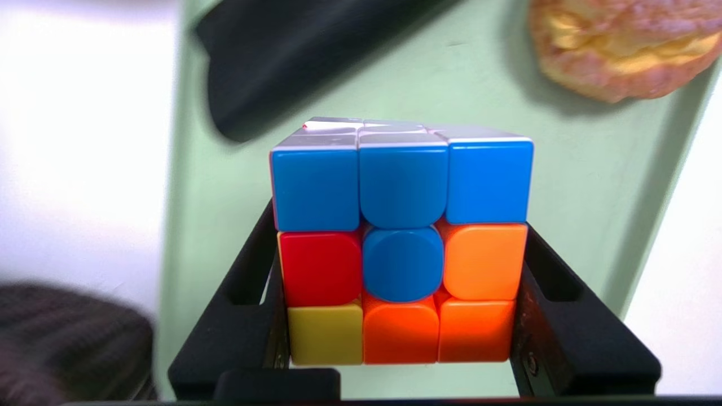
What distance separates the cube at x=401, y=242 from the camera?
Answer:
8.7 cm
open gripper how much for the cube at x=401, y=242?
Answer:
1.9 cm
